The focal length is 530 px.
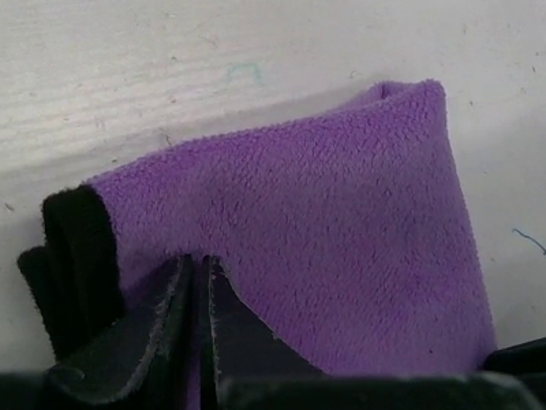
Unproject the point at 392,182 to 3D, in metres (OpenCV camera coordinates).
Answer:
(0.041, -0.008, 0.187)

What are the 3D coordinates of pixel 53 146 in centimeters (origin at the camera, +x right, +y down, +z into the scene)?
(-6.2, -1.6, 14.6)

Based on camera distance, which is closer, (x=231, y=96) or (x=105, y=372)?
(x=105, y=372)

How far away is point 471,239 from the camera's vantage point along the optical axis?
20.4cm

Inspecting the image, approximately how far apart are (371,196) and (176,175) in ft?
0.230

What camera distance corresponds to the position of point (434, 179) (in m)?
0.196

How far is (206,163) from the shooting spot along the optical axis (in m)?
0.153

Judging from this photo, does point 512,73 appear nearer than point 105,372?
No

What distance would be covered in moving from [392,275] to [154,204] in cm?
8.7

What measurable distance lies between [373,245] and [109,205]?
3.54 inches

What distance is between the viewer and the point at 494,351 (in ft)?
0.683

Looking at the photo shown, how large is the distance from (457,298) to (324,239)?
0.061 meters

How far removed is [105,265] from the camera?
137 mm

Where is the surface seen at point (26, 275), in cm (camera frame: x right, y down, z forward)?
(-6.6, 1.9, 13.9)

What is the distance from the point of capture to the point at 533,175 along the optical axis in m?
0.247

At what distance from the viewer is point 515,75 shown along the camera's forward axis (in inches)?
9.62

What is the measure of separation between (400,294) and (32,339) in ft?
0.389

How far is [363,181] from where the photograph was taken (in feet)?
0.595

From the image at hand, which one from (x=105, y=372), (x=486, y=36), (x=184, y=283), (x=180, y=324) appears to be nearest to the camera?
(x=105, y=372)

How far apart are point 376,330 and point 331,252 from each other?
32 millimetres

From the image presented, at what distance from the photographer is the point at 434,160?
0.644 ft

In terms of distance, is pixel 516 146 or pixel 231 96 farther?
pixel 516 146

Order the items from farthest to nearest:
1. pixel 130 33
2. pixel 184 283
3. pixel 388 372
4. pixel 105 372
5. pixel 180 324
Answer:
1. pixel 388 372
2. pixel 130 33
3. pixel 184 283
4. pixel 180 324
5. pixel 105 372
